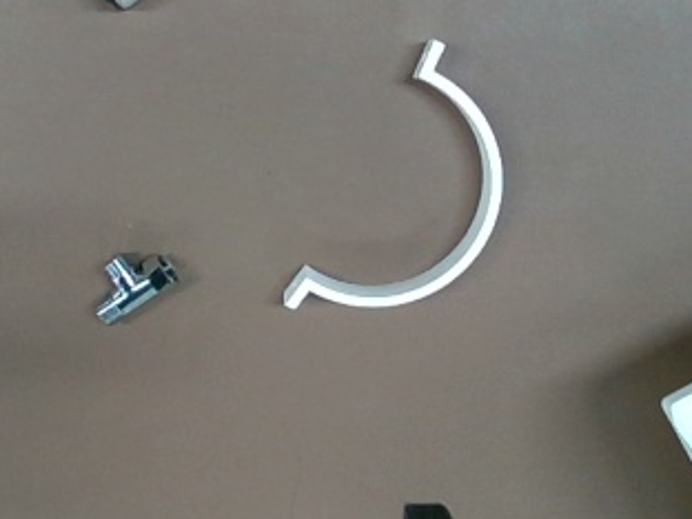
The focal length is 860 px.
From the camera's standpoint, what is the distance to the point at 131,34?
53.5 cm

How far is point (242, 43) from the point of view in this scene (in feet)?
1.783

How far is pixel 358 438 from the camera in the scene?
0.609m

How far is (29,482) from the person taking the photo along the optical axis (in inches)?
23.45

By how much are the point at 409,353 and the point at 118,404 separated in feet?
0.665

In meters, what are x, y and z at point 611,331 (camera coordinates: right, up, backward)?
(0.172, -0.047, -0.609)

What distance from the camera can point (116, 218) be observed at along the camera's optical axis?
56.1cm

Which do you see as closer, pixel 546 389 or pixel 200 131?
pixel 200 131

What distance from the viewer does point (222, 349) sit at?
587 mm

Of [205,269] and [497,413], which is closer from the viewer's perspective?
[205,269]

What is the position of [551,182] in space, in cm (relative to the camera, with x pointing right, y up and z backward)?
(13.0, 5.1, -58.2)

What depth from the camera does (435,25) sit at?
0.553m

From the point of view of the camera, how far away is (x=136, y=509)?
0.607 m

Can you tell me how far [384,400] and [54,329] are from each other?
0.232 metres

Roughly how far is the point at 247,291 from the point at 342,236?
0.242 ft

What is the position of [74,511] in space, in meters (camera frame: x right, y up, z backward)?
(-0.194, -0.180, -0.603)

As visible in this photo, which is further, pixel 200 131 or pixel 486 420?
pixel 486 420

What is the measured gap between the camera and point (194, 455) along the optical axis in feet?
1.975

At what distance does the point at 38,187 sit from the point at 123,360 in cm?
13.2

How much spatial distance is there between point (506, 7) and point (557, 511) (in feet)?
1.128

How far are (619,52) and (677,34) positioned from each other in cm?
3.7
